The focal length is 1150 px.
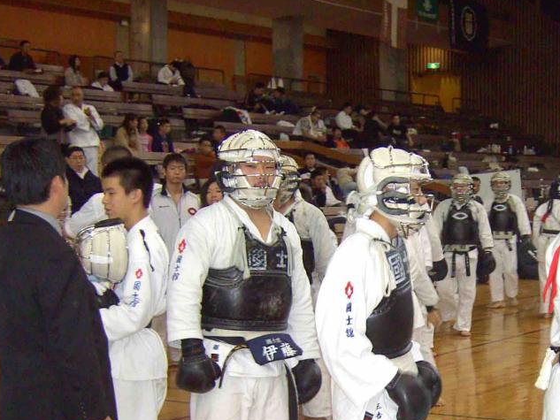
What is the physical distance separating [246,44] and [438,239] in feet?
60.9

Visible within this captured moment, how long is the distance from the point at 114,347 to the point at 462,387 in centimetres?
444

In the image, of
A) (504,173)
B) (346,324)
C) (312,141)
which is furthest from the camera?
(312,141)

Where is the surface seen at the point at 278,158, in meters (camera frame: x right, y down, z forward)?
(0.00, -0.23, 5.23)

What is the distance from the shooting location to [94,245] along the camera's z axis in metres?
5.33

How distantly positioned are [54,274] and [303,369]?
4.76 ft

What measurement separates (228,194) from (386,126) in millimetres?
16673

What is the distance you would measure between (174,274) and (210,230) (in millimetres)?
245

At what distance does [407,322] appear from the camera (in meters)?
4.31

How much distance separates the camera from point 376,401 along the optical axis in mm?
4092

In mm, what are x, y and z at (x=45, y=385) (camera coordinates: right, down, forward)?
(-817, 619, 4126)

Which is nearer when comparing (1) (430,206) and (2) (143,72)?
(1) (430,206)

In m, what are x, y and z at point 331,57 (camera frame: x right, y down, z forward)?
(1.29, -3.76, 29.10)

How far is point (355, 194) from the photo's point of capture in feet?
15.2

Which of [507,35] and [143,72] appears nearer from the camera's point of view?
[143,72]

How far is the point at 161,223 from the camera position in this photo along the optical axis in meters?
9.20

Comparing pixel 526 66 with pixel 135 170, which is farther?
pixel 526 66

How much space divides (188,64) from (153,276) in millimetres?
15930

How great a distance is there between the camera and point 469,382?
30.6ft

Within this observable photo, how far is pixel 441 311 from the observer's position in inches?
499

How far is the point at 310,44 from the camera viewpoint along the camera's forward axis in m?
28.9

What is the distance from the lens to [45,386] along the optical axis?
413 cm

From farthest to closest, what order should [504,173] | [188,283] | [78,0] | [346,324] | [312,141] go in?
1. [78,0]
2. [312,141]
3. [504,173]
4. [188,283]
5. [346,324]
